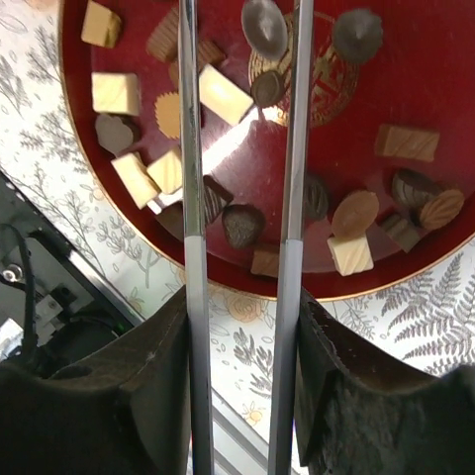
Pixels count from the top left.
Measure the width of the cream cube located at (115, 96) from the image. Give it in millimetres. 29 millimetres
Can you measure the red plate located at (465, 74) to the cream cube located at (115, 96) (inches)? 9 inches
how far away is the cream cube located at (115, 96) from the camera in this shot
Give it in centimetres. 27 centimetres
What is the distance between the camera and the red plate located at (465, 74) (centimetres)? 27 centimetres
